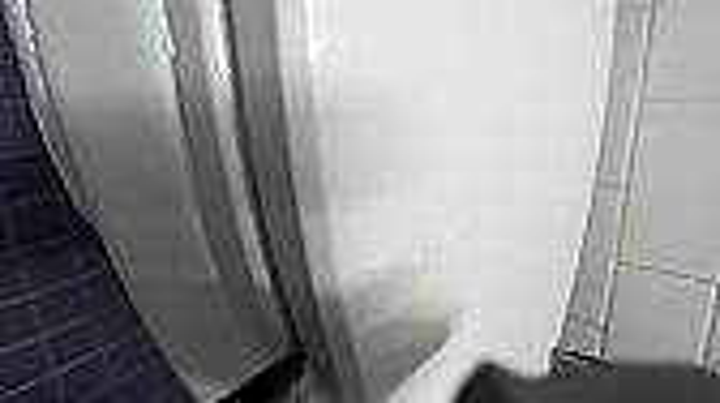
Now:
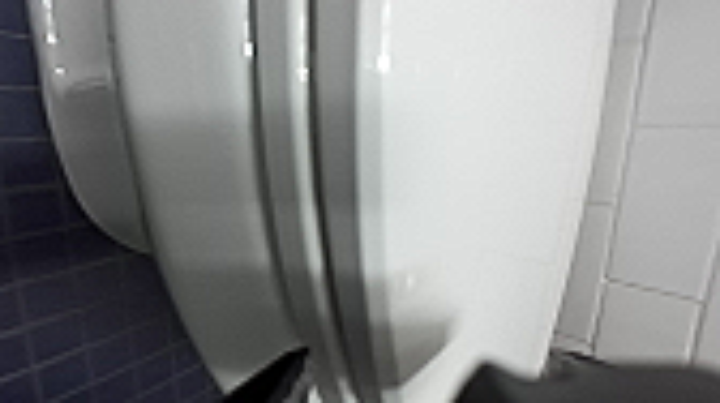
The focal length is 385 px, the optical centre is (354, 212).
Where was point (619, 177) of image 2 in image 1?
[628, 156]
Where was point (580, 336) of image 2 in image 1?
[593, 318]
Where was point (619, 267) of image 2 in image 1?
[631, 251]
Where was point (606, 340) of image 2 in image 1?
[619, 322]
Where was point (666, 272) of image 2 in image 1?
[681, 253]
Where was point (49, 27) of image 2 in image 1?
[30, 38]
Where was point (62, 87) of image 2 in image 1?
[50, 99]
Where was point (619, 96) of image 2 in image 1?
[627, 68]
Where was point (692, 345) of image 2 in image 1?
[709, 328]
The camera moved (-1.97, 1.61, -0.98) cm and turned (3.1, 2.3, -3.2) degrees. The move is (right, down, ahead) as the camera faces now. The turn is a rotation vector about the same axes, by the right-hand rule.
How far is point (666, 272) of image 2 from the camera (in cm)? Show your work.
Same point in image 1: (681, 253)
Lens distortion: small
Without the rotation = (681, 253) rotated by (-3.1, -2.3, 3.2) degrees = (655, 290)
Parallax in y = 290 − 272 = 18 px
Pixels from centre = 290 − 212 = 78 px
Depth = (focal length × move down − pixels from centre × move ahead) / parallax = (385 × 1.61 − 78 × (-0.98)) / 18 = (619.85 − (-76.44)) / 18 = 696.29 / 18 = 38.7 cm
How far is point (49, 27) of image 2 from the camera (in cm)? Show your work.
Same point in image 1: (30, 38)
Lens distortion: small
Without the rotation = (30, 38) rotated by (-3.1, -2.3, 3.2) degrees = (21, 39)
Parallax in x = 21 − 49 = -28 px
Pixels from centre = 21 − 354 = -333 px
Depth = (focal length × move right − pixels from centre × move ahead) / parallax = (385 × (-1.97) − (-333) × (-0.98)) / (-28) = (-758.45 − 326.34) / (-28) = -1084.79 / (-28) = 38.7 cm
